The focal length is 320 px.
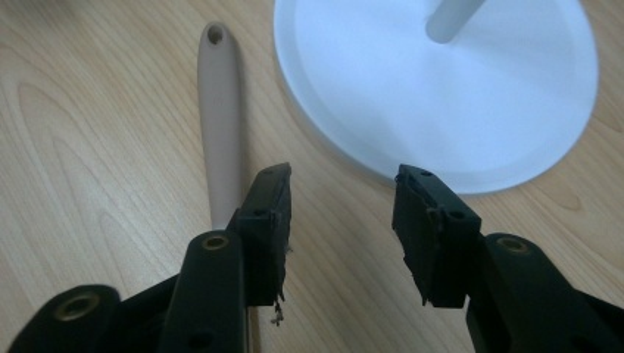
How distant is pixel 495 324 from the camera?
0.212 feet

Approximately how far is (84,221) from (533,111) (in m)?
0.26

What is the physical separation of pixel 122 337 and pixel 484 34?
24.1 cm

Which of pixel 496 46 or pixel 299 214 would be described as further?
pixel 496 46

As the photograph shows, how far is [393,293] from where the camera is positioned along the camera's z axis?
17.1 cm

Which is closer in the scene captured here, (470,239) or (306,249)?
(470,239)

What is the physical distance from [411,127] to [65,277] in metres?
0.20

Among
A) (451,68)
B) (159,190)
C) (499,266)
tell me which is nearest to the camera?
(499,266)

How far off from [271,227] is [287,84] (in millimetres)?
125

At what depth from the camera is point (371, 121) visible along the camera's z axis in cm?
18.3

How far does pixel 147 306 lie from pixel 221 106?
0.408 feet

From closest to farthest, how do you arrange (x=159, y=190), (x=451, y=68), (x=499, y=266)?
1. (x=499, y=266)
2. (x=159, y=190)
3. (x=451, y=68)

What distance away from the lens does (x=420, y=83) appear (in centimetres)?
19.3

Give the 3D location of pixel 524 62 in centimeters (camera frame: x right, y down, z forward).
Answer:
(13.7, -7.3, 20.3)

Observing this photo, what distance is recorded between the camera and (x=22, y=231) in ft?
0.53

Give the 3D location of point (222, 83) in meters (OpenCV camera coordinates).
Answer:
(-0.048, -0.050, 0.172)

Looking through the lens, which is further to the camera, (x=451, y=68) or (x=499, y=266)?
(x=451, y=68)

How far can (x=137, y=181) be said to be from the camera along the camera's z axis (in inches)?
6.76

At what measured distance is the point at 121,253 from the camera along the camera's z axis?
16.2cm

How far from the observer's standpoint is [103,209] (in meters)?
0.17

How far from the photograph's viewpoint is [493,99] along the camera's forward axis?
0.20 m

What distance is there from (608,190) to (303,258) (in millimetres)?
195

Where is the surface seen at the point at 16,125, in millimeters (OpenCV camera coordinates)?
(-160, -27, 172)
